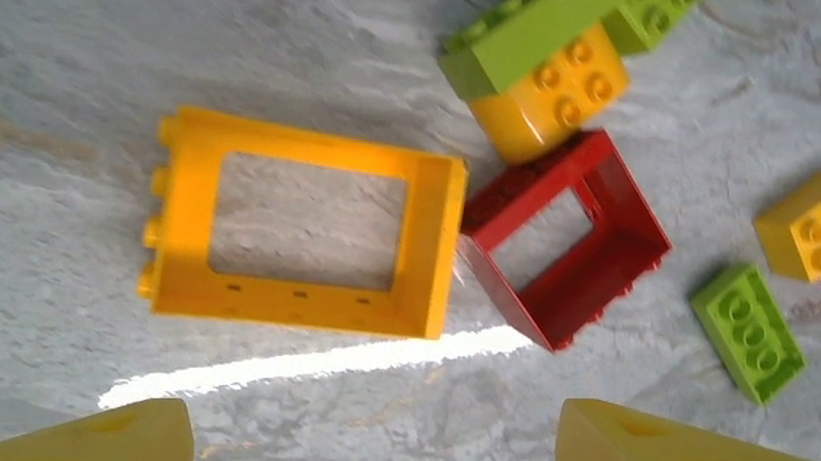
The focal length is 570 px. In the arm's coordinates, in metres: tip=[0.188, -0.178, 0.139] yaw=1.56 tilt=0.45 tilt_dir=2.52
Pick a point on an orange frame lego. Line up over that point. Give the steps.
Orange frame lego: at (308, 223)
Spot straight below the gripper: (285, 286)
Offset right in the picture: about 0.010 m
Offset up in the picture: about 0.022 m
Picture right, in the arm's axes = (cos(yaw), sin(yaw)) = (cos(1.56), sin(1.56)) = (0.011, 1.000)
Picture up, in the arm's axes = (-sin(yaw), cos(yaw)) = (-1.000, 0.011)
Move = offset right * picture right + offset up * picture up = 0.010 * (0.011, 1.000) + 0.022 * (-1.000, 0.011) = (-0.022, 0.010) m
Target = tip + move = (0.188, -0.178) + (-0.022, 0.010) = (0.166, -0.168) m
Distance to move = sqrt((-0.022)^2 + 0.010^2) = 0.024 m
Lined up to begin with (within 0.02 m)? 0.024 >= 0.02, so no
